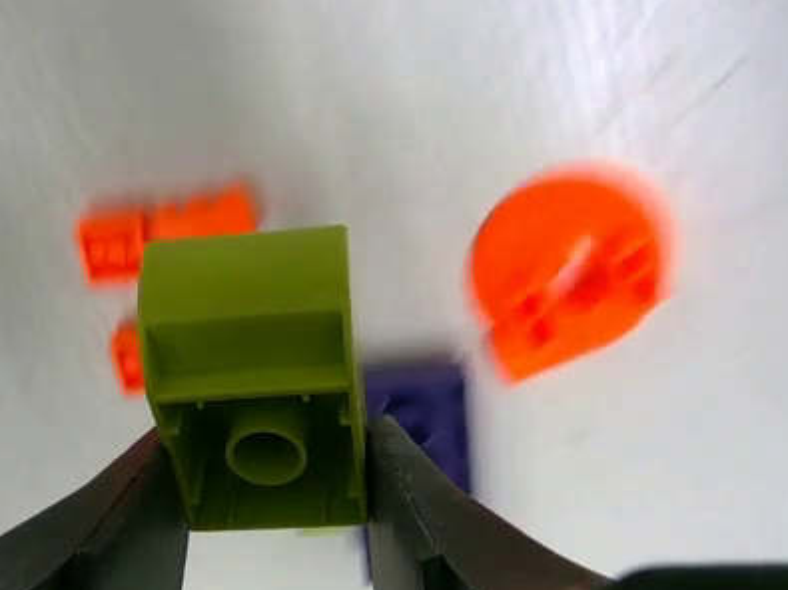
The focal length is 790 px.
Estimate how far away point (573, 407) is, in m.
0.213
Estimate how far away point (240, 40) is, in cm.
17.7
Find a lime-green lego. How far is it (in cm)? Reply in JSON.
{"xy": [252, 375], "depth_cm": 11.7}
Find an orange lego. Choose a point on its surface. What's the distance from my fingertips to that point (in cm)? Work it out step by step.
Where the fingertips would meet: at (279, 438), depth: about 14.9 cm
Orange lego: at (571, 252), depth: about 19.1 cm
Ahead = object depth - fingertip depth = 19.1 - 14.9 = 4.2 cm
Right of the fingertips: about 6.9 cm
Down from the fingertips: about -4.0 cm
Straight-line distance = sqrt(ahead^2 + right^2 + down^2) = sqrt(4.2^2 + 6.9^2 + (-4.0)^2) = 9.0 cm
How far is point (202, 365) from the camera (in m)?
0.117
